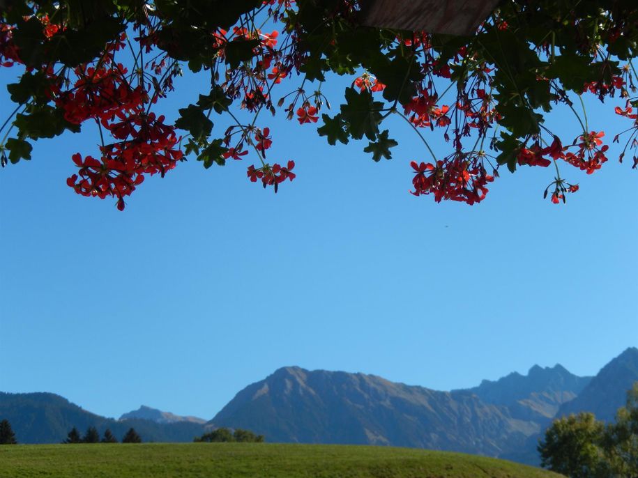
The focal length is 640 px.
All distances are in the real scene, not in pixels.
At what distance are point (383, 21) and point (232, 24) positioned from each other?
1.78ft

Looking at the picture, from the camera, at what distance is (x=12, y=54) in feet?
8.86

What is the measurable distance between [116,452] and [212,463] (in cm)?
671

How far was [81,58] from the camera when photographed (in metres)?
2.12

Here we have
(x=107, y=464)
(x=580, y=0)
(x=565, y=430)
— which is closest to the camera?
(x=580, y=0)

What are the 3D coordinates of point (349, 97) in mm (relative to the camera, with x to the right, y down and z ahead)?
(113, -519, 2348)

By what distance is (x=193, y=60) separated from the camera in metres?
2.68

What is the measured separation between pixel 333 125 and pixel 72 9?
111cm

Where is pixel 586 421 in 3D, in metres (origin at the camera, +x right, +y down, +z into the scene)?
(22.69, 15.51, 54.12)

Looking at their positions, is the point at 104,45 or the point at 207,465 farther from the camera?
the point at 207,465

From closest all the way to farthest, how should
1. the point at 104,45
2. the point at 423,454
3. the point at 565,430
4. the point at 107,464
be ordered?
the point at 104,45 < the point at 107,464 < the point at 423,454 < the point at 565,430

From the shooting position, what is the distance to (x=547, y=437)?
54500 millimetres

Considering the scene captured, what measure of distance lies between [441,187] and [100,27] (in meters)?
1.60

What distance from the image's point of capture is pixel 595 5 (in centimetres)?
259

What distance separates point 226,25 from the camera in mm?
2246

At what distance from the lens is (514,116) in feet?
8.06

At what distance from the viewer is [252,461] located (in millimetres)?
26078

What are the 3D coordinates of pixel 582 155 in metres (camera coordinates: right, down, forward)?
(1.35, -0.43, 3.28)

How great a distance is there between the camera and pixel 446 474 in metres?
25.5

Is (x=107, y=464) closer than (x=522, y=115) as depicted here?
No

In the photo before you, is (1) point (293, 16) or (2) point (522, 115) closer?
(2) point (522, 115)

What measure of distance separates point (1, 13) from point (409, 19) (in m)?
1.46

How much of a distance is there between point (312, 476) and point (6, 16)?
2306cm
